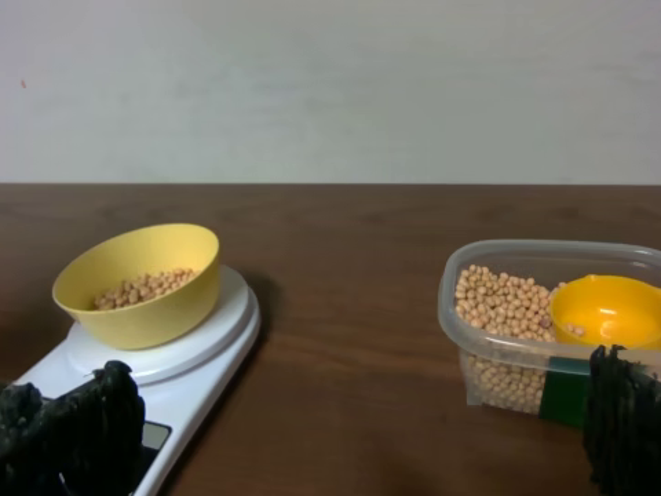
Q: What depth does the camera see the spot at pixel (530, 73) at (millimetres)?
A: roughly 512 mm
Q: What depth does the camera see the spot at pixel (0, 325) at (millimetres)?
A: roughly 456 mm
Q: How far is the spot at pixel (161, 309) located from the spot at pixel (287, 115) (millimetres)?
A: roughly 392 mm
